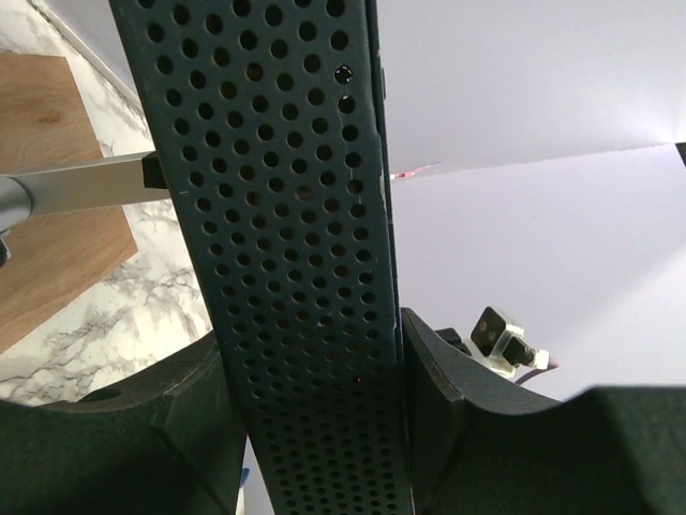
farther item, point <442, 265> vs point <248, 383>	point <442, 265>
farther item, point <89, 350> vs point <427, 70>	point <427, 70>
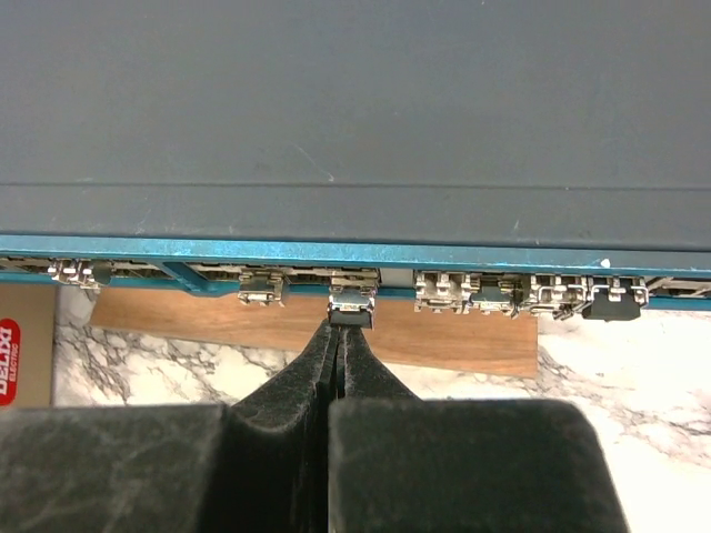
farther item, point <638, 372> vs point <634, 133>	point <638, 372>
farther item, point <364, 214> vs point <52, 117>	point <52, 117>
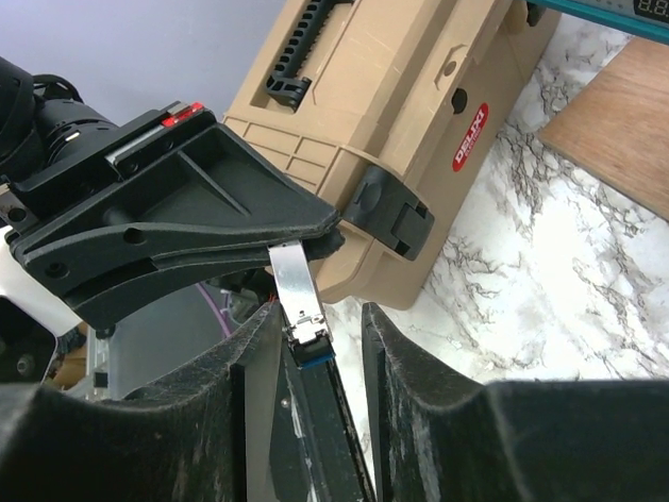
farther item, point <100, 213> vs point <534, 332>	point <534, 332>
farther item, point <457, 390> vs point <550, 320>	point <550, 320>
